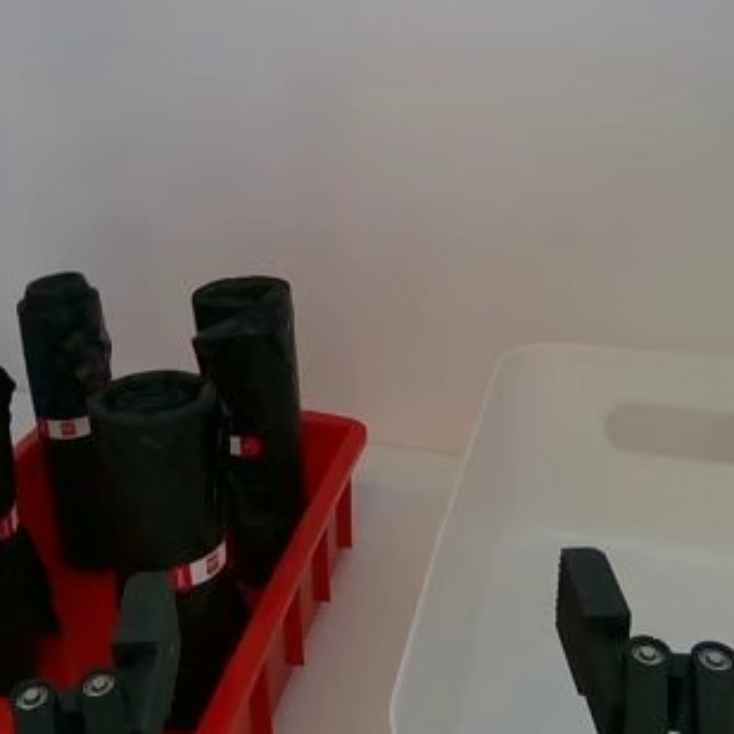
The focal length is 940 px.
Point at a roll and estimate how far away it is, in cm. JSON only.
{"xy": [245, 321], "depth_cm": 42.8}
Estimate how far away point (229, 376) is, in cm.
43.8
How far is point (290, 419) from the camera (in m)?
0.46
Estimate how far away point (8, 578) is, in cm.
39.8
